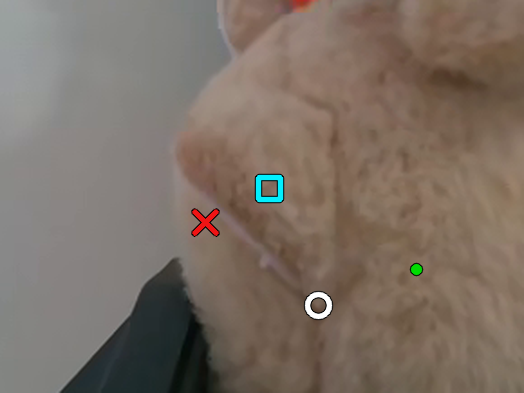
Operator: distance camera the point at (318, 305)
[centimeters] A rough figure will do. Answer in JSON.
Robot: {"result_cm": 7}
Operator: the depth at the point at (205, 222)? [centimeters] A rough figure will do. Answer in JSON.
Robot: {"result_cm": 7}
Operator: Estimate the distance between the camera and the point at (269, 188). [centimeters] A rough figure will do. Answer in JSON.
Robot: {"result_cm": 7}
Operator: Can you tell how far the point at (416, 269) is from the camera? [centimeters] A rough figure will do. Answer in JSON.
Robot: {"result_cm": 6}
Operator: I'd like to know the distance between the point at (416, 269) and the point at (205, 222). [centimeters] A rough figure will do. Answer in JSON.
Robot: {"result_cm": 2}
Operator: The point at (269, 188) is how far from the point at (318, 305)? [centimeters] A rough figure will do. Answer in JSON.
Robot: {"result_cm": 1}
